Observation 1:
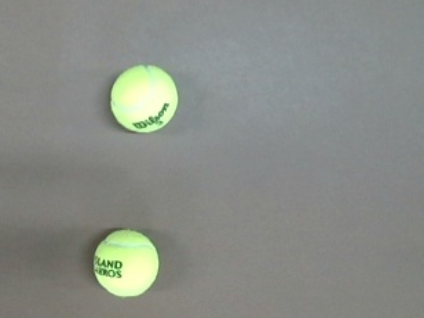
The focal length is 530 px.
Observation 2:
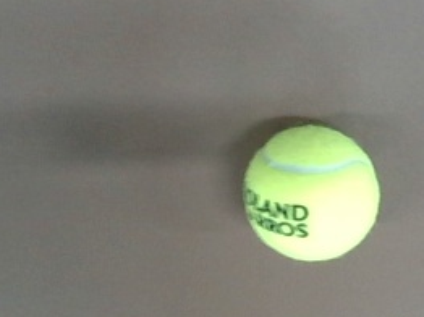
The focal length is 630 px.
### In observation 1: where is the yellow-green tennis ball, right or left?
left

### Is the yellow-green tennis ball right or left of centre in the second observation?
right

